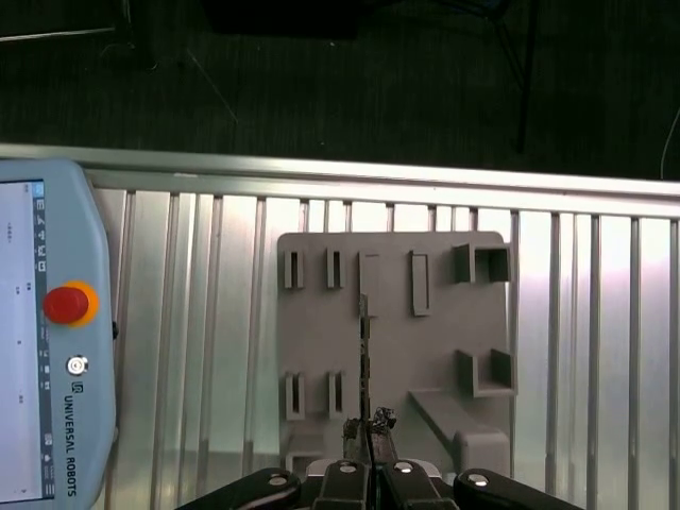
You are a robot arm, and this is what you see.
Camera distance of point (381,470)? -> The camera is 11.5 cm from point (381,470).
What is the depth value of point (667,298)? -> Depth: 39.7 cm.
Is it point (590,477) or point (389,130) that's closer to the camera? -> Point (590,477), by the look of it.
